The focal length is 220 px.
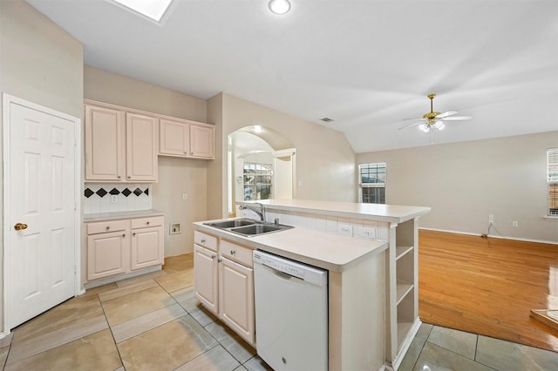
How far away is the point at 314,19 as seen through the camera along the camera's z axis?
6.95 ft

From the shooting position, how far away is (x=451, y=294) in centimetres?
256

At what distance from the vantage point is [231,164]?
6.13 m

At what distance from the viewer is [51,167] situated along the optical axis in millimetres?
2211

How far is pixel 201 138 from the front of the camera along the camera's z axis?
378cm

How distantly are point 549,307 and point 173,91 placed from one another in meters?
5.58

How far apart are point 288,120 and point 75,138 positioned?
359cm

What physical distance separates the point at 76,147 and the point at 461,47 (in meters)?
4.42

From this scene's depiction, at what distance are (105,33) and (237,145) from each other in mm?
3781

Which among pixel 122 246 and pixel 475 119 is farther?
pixel 475 119

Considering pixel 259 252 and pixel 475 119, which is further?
pixel 475 119

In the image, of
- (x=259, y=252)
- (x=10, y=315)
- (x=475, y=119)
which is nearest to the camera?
(x=259, y=252)

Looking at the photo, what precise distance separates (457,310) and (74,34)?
4935 mm

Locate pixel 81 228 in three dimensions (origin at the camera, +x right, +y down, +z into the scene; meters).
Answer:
(-2.25, 0.49, 2.53)

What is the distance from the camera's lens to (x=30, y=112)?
203 centimetres

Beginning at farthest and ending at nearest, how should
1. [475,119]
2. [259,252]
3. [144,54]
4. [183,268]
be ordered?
1. [475,119]
2. [183,268]
3. [144,54]
4. [259,252]

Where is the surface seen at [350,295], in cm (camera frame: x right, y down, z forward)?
(38, 59, 118)

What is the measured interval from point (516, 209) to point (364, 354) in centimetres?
605

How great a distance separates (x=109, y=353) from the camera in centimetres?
165

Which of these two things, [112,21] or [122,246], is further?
[122,246]

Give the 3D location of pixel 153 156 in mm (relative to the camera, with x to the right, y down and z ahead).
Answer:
(-1866, -432, 3297)

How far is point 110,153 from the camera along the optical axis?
2.91 m

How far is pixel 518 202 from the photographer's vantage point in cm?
495
